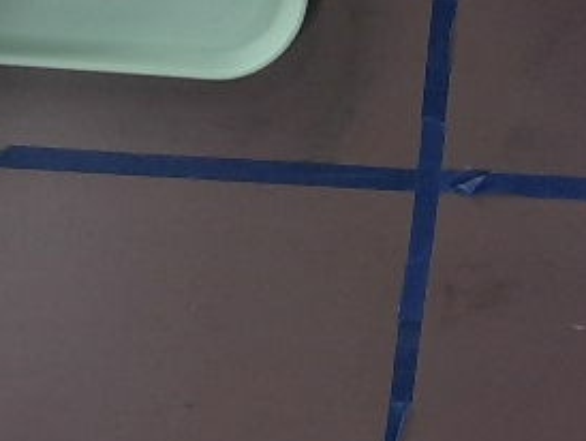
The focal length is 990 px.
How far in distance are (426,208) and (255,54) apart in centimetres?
9.9

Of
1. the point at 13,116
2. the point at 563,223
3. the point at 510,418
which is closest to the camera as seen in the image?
the point at 13,116

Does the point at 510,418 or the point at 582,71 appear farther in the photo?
the point at 510,418

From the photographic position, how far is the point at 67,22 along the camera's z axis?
381mm

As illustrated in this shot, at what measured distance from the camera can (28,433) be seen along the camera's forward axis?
441 millimetres

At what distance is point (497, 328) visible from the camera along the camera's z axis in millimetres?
438

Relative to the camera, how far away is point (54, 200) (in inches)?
15.99

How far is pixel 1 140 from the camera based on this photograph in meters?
0.40

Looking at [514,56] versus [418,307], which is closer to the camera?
[514,56]

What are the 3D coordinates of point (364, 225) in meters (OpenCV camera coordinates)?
(0.030, 0.002, 0.418)

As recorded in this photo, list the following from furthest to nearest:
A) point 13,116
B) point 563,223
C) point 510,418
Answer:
point 510,418
point 563,223
point 13,116

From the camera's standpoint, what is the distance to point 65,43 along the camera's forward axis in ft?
1.25

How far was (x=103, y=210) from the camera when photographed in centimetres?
40.9

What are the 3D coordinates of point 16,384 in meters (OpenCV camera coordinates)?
(-0.120, 0.071, 0.433)

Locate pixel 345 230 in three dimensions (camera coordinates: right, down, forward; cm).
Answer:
(2.2, 0.4, 41.8)

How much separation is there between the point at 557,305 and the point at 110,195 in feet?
0.64

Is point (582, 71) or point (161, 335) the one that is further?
point (161, 335)

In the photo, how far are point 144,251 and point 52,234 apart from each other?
39mm

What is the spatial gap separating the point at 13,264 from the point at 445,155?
18.5cm

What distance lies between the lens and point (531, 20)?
0.39 metres

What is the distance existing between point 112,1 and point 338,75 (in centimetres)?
9.5

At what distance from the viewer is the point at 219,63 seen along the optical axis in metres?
0.38

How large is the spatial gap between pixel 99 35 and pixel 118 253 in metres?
0.09
